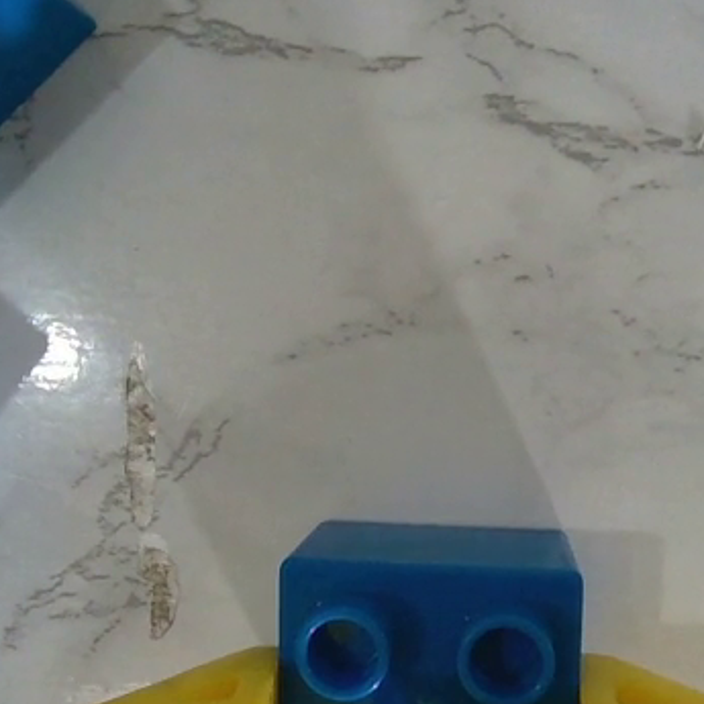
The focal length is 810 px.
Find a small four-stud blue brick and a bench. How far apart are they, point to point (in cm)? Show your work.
Small four-stud blue brick: pixel (427, 700), depth ~ 8.3 cm
Bench: pixel (688, 262), depth ~ 9.7 cm
Difference in the image plane ~ 5.7 cm
Depth difference = 9.7 - 8.3 = 1.4 cm
Straight-line distance = sqrt(difference in the image plane**2 + depth difference**2) = sqrt(5.7**2 + 1.4**2) = 5.9 cm
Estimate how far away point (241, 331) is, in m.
0.10
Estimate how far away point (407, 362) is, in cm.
10.1
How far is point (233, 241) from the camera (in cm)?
10.2
